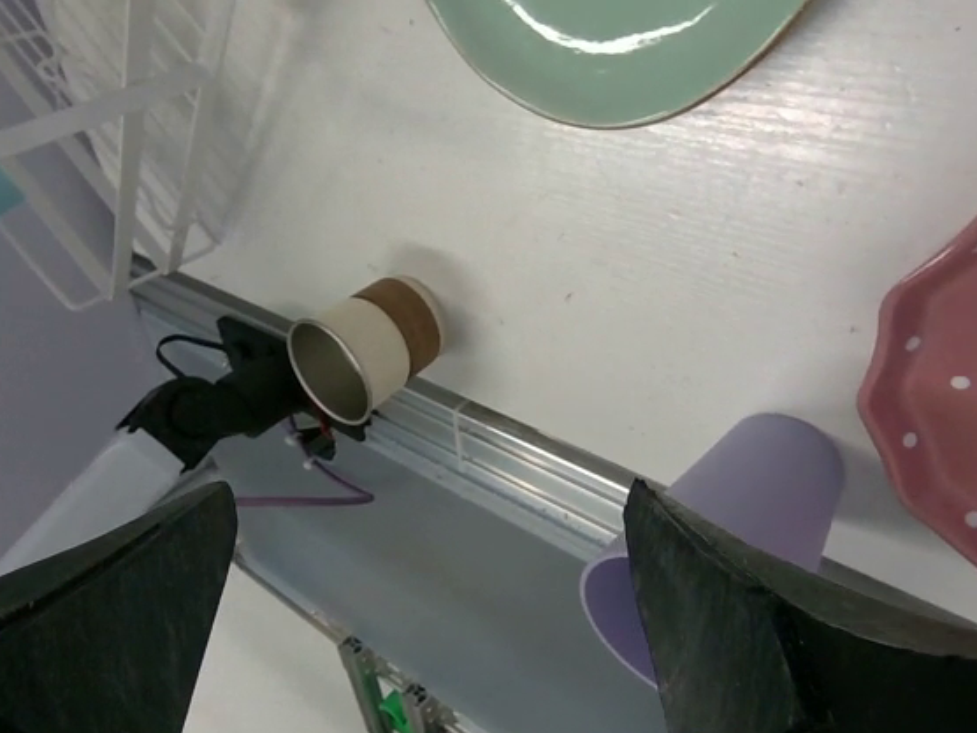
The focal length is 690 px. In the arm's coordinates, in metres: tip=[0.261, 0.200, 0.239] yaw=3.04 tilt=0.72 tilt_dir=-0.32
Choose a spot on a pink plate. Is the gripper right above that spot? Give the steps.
Pink plate: pixel (932, 384)
Spot straight below the gripper: (807, 175)
Error right in the image ≈ 0.075 m
Error up in the image ≈ -0.065 m
Image right, in the arm's axes = (cos(yaw), sin(yaw)) = (cos(3.04), sin(3.04)) = (-0.995, 0.101)
Image up, in the arm's axes = (-sin(yaw), cos(yaw)) = (-0.101, -0.995)
Move = error right × image right + error up × image up = 0.075 × (-0.995, 0.101) + (-0.065) × (-0.101, -0.995) = (-0.068, 0.072) m
Goal = tip + move = (0.261, 0.200) + (-0.068, 0.072) = (0.193, 0.272) m
Length of the move = √((-0.068)² + 0.072²) = 0.099 m
Lined up (within 0.02 m)? 0.099 ≥ 0.02, so no
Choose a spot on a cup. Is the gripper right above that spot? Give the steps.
Cup: pixel (357, 352)
Spot straight below the gripper: (807, 175)
Error right in the image ≈ -0.198 m
Error up in the image ≈ -0.140 m
Image right, in the arm's axes = (cos(yaw), sin(yaw)) = (cos(3.04), sin(3.04)) = (-0.995, 0.101)
Image up, in the arm's axes = (-sin(yaw), cos(yaw)) = (-0.101, -0.995)
Move = error right × image right + error up × image up = -0.198 × (-0.995, 0.101) + (-0.140) × (-0.101, -0.995) = (0.211, 0.119) m
Goal = tip + move = (0.261, 0.200) + (0.211, 0.119) = (0.472, 0.319) m
Length of the move = √(0.211² + 0.119²) = 0.242 m
Lined up (within 0.02 m)? 0.242 ≥ 0.02, so no
